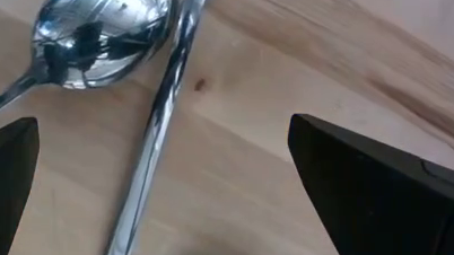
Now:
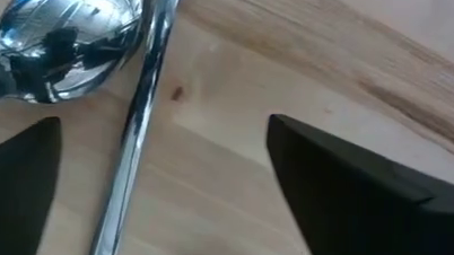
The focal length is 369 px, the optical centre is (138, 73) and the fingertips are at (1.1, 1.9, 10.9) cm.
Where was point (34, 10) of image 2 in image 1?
[68, 4]
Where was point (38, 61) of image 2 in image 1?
[71, 50]
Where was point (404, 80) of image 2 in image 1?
[414, 80]
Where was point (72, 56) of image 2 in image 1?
[98, 48]
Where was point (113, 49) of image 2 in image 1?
[138, 42]
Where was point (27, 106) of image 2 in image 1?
[58, 92]
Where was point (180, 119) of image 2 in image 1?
[202, 108]
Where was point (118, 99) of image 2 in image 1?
[144, 89]
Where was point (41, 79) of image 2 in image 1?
[72, 67]
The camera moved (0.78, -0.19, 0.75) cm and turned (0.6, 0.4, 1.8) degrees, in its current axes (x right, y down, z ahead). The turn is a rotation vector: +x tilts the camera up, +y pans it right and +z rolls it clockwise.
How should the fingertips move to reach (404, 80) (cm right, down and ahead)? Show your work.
Match in image 1: (414, 80)
Lens distortion: small
With the camera's turn undone = (414, 80) rotated by (-0.6, -0.4, -1.8) degrees = (410, 75)
Shift in x = 410 - 404 = 6 px, too small to triangulate
Estimated depth ≈ 11.8 cm
Right of the camera = (x - centre x) * depth / focal length = (404 - 138) * 11.8 / 369 = 8.5 cm
Down from the camera = (y - centre y) * depth / focal length = (80 - 73) * 11.8 / 369 = 0.2 cm
From the fingertips = (right, down, depth) - fingertips = (8.5, 0.2, 11.8) - (1.1, 1.9, 10.9) = (7.4, -1.7, 0.9) cm
Is that point where the fingertips would close? no
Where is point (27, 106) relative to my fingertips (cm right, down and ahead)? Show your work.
Match in image 1: (58, 92)
Lens distortion: small
With the camera's turn undone = (58, 92) rotated by (-0.6, -0.4, -1.8) degrees = (56, 98)
Shift in x = 56 - 27 = 29 px
Pixels from centre = 56 - 138 = -82 px
Depth = (focal length * move right - pixels from centre * move ahead) / shift = (369 * 0.78 - (-82) * 0.75) / 29 = (287.82 - (-61.5)) / 29 = 349.32 / 29 = 12.0 cm
Right of the camera = (x - centre x) * depth / focal length = (27 - 138) * 12.0 / 369 = -3.6 cm
Down from the camera = (y - centre y) * depth / focal length = (106 - 73) * 12.0 / 369 = 1.1 cm
From the fingertips = (right, down, depth) - fingertips = (-3.6, 1.1, 12.0) - (1.1, 1.9, 10.9) = (-4.7, -0.8, 1.1) cm
Is that point where the fingertips would close? maybe
